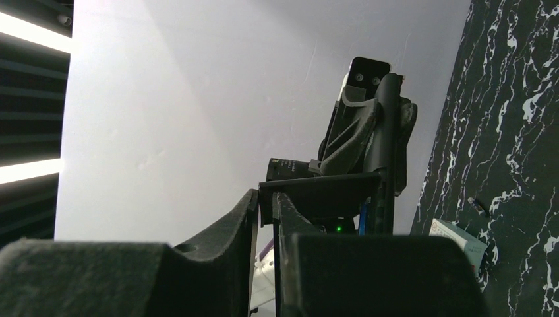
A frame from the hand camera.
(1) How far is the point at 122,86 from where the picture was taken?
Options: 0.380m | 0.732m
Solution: 0.732m
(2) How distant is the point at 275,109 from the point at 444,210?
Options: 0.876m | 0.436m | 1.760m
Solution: 0.436m
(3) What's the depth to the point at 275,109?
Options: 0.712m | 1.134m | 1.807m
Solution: 0.712m
